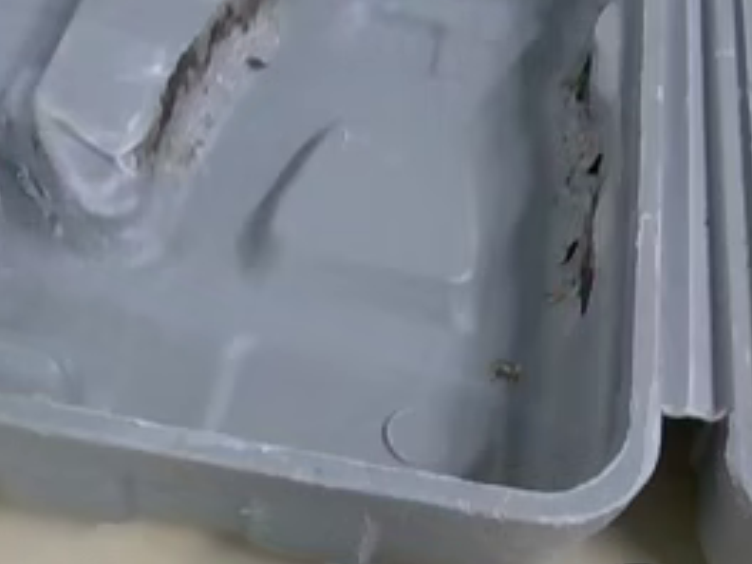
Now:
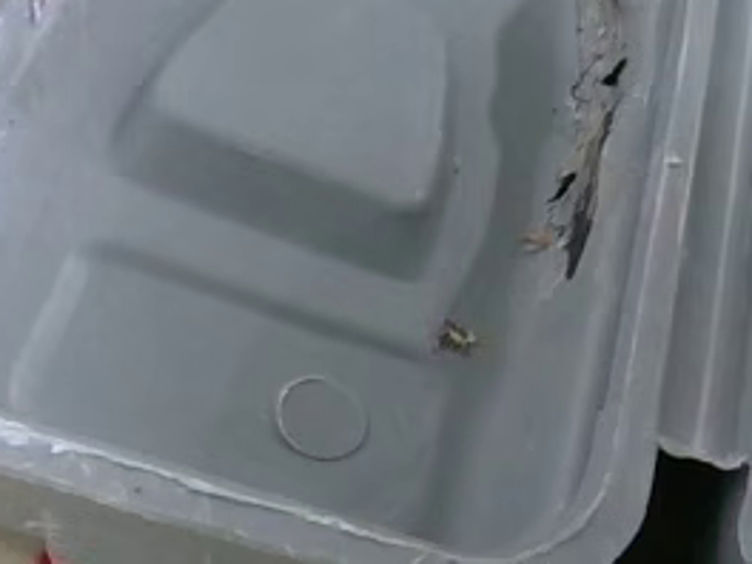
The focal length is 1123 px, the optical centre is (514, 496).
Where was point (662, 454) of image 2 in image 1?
moved
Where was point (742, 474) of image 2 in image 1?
moved
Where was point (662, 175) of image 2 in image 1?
moved
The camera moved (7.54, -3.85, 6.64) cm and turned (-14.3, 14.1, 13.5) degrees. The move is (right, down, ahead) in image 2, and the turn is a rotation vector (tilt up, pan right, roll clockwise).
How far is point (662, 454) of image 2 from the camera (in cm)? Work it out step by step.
Match in image 1: it moved, so can't triangulate
Depth ≈ 8.4 cm
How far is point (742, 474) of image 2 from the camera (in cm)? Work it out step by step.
Match in image 1: it moved, so can't triangulate
Depth ≈ 8.3 cm
